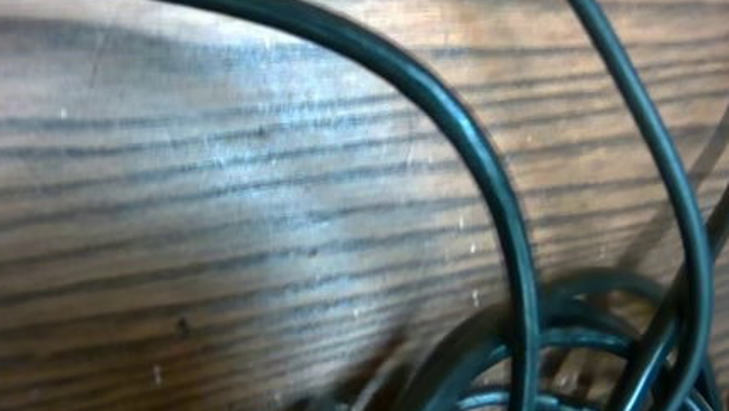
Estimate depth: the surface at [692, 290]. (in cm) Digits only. 10.5
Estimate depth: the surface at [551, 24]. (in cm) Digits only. 11.9
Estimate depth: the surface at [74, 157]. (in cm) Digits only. 8.9
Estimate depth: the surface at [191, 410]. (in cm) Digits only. 9.1
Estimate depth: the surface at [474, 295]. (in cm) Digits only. 10.8
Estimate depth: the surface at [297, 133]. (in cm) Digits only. 10.0
